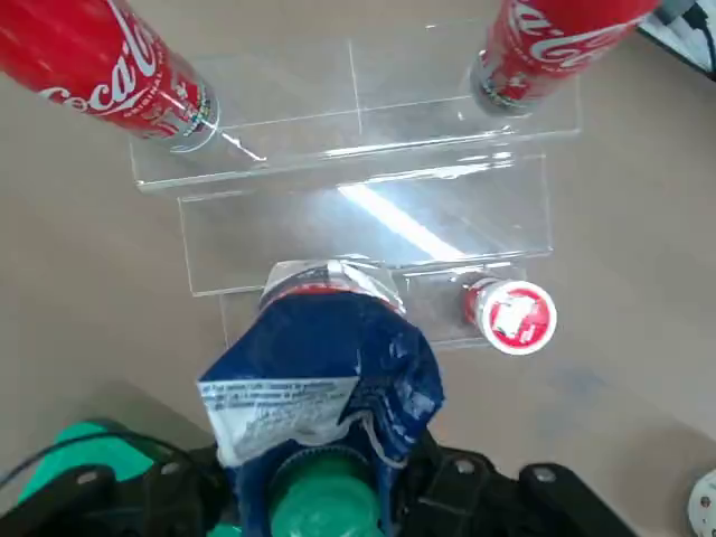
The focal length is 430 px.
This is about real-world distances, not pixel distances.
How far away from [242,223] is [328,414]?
14.06 inches

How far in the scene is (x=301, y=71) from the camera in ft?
0.892

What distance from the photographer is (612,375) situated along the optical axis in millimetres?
434

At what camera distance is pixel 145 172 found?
28.1 cm

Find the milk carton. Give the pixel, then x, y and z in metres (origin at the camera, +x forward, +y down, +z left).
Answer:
(324, 370), at (0.096, 0.022, 0.008)

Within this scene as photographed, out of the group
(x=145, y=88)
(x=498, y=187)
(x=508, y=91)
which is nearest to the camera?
(x=145, y=88)

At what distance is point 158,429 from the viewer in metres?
0.451

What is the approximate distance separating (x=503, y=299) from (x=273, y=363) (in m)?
0.257

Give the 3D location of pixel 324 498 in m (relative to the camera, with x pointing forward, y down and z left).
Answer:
(0.095, 0.050, 0.008)

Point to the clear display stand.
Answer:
(374,224)

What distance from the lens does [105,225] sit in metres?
0.434

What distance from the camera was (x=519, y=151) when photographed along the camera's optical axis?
0.325 m

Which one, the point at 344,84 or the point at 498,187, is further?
the point at 498,187

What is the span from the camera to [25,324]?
0.445 m

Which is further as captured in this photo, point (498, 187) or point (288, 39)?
point (288, 39)

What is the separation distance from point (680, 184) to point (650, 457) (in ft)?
0.907

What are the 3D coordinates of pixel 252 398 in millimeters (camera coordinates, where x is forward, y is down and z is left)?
(95, 28, 24)

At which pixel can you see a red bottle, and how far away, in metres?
(106, 68), 0.168 metres

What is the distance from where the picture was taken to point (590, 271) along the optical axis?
42.5cm

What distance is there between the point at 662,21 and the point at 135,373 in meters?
0.620
